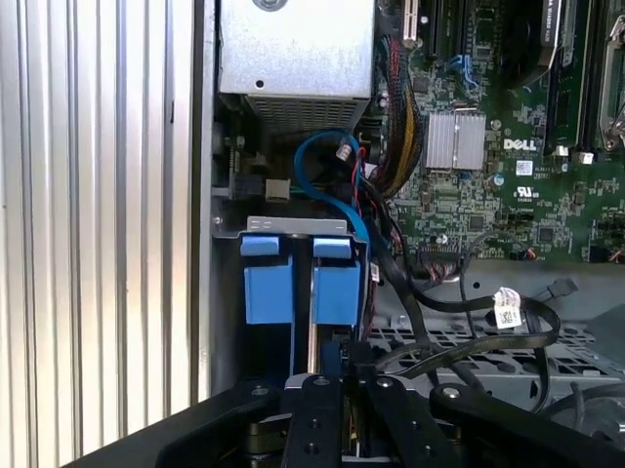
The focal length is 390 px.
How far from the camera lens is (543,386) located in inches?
9.20

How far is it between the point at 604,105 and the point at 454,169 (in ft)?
0.413

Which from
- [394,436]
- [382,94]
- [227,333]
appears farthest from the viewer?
[382,94]

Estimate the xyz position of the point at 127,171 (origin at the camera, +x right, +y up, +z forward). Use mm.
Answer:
(-157, 57, 323)

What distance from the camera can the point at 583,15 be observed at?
273 mm

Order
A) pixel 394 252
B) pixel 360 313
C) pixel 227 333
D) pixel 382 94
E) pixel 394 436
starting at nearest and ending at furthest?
pixel 394 436
pixel 360 313
pixel 227 333
pixel 382 94
pixel 394 252

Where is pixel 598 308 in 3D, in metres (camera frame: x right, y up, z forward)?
(0.242, -0.059, 0.324)

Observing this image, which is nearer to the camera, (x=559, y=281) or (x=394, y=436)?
(x=394, y=436)

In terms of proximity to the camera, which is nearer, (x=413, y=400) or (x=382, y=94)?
(x=413, y=400)

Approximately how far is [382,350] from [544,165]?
0.641ft

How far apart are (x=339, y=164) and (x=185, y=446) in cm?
18.3

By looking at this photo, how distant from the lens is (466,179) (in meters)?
0.303

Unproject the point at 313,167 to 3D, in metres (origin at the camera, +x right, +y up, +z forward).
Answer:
(0.000, 0.046, 0.251)

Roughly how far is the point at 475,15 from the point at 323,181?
7.22 inches

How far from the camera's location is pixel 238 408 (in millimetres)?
99

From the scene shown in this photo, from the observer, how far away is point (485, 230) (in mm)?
309

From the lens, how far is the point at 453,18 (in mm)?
292

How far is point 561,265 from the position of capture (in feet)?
1.049

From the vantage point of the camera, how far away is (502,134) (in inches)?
11.86

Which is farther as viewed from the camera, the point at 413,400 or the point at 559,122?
the point at 559,122

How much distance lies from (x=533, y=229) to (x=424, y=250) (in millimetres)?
91

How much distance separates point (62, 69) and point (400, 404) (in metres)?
0.365

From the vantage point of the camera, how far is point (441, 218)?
0.307 meters
